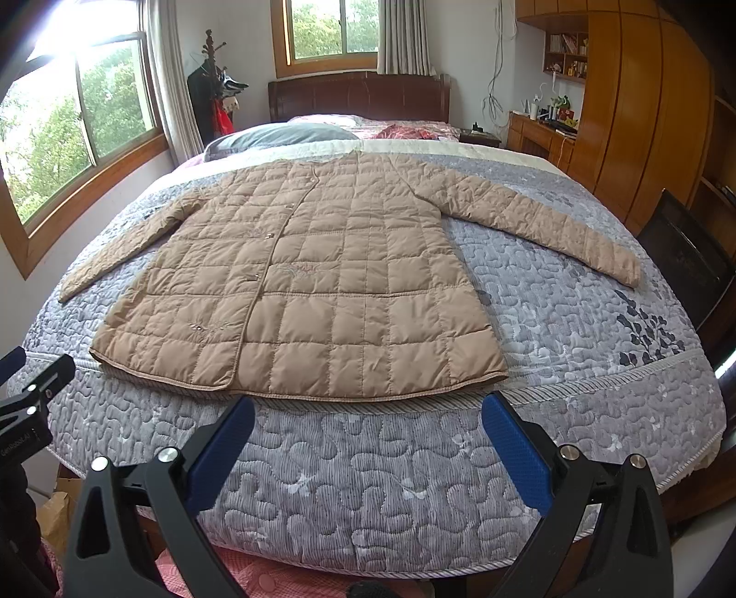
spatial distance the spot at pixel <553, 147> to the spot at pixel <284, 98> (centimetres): 249.6
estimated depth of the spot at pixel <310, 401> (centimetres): 23.4
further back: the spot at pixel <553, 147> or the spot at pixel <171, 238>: spot at pixel <553, 147>
